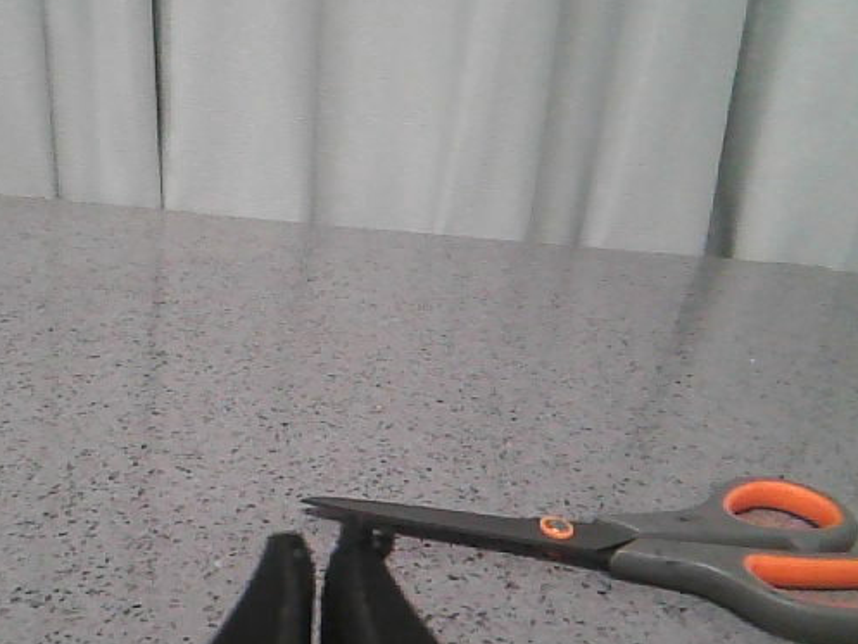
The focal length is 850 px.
Question for the scene: gripper goes 2 inches ahead in its facing direction — is the scissors still beyond it?
A: No
B: Yes
Answer:
B: Yes
How far left or right of the fingertips is the scissors?
A: right 4.8 inches
B: left 4.8 inches
Answer:
A: right 4.8 inches
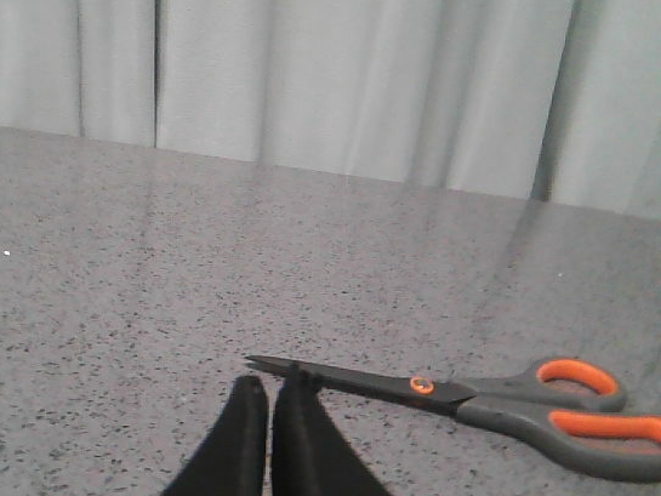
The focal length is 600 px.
Question for the scene: gripper goes 7 inches ahead in its facing direction — is the scissors still beyond it?
A: No
B: Yes
Answer:
A: No
How far left or right of the fingertips is the scissors?
A: left 5.2 inches
B: right 5.2 inches
Answer:
B: right 5.2 inches
